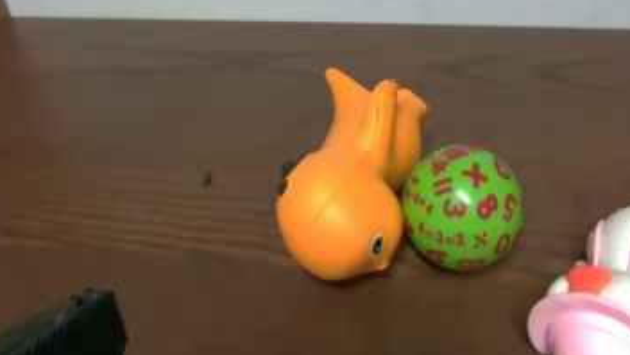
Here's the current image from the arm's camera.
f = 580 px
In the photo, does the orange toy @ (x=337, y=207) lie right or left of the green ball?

left

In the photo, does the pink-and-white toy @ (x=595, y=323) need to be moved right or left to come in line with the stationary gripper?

left

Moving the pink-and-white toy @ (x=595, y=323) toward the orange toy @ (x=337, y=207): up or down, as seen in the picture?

up

